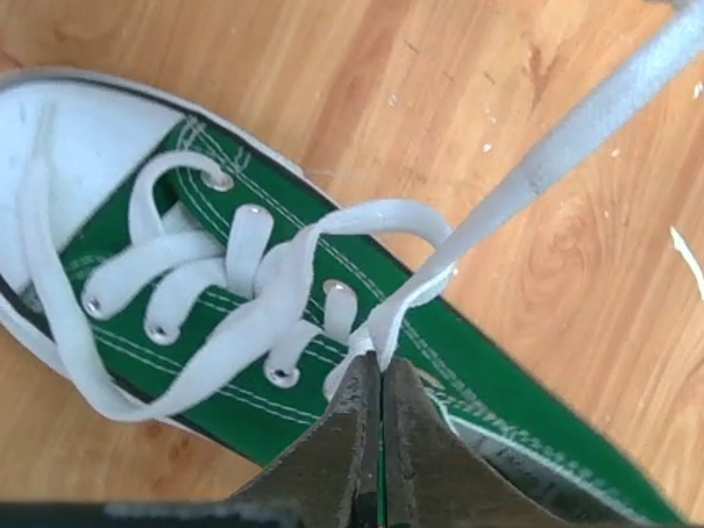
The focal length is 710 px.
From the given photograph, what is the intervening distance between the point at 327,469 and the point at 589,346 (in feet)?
0.702

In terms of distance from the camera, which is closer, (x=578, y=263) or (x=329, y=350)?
(x=329, y=350)

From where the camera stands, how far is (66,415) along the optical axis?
0.243 metres

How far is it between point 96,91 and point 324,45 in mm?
86

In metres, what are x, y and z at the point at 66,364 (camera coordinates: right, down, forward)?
(-0.076, 0.027, 0.192)

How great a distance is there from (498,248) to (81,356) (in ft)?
0.504

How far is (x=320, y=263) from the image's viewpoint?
0.206 meters

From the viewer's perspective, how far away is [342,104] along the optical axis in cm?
26.0

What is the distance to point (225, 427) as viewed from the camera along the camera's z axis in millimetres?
202

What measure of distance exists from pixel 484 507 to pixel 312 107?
203 millimetres

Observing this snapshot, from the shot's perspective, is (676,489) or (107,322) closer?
(107,322)

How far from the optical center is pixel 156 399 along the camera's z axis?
0.645ft

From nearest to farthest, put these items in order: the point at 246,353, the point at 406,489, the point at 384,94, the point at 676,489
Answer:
the point at 406,489 < the point at 246,353 < the point at 384,94 < the point at 676,489

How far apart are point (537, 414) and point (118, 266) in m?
0.119

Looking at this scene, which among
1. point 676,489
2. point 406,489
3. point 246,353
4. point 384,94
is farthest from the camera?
point 676,489

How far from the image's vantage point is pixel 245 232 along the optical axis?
0.206 m

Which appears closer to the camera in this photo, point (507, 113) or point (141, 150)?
point (141, 150)

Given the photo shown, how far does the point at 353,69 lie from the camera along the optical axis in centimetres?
26.1

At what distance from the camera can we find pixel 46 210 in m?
0.198

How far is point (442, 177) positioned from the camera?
26.7 cm

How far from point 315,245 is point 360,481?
0.425 feet

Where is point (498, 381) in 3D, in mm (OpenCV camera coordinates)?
(40, 32, 190)

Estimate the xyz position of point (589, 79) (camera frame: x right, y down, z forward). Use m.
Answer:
(0.094, -0.073, 0.278)
